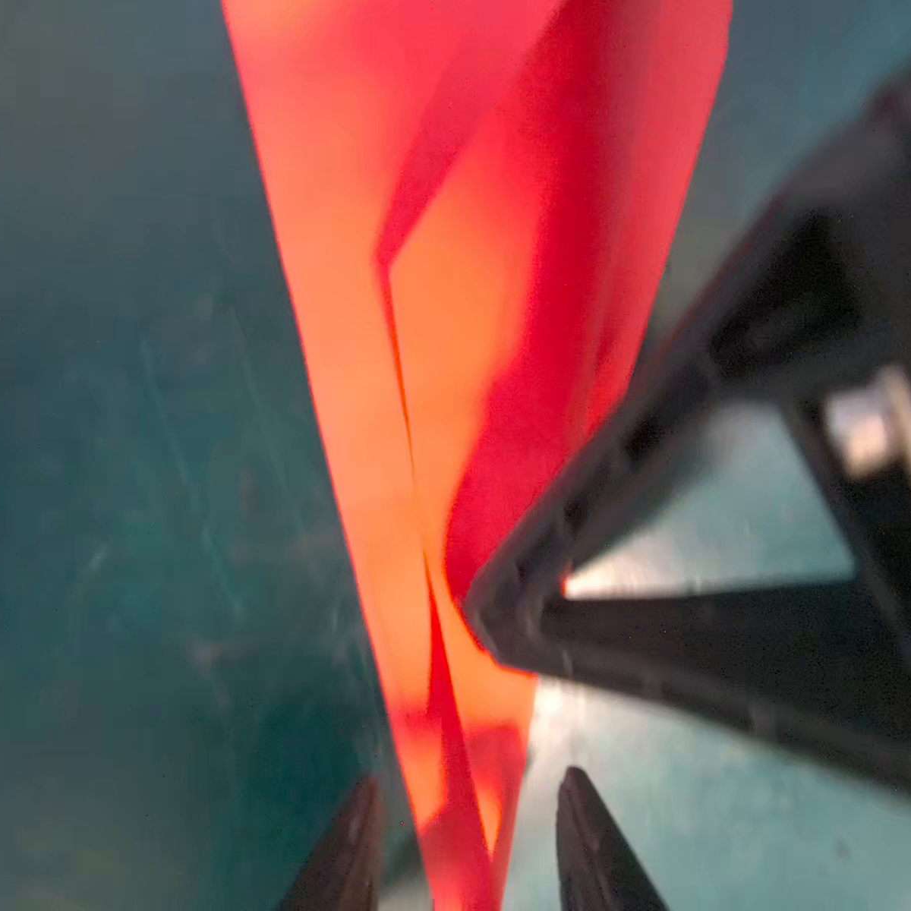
Query: Move the jaws to point at the red sheet near (480, 140): how far each way?
(A) 0 inches right and 4 inches down (B) 0 inches right and 4 inches up
Result: B
Query: The red sheet near (480, 140): how far in front of the fingers, along the direction the hand points?
(A) 2 inches (B) 1 inch
Result: A
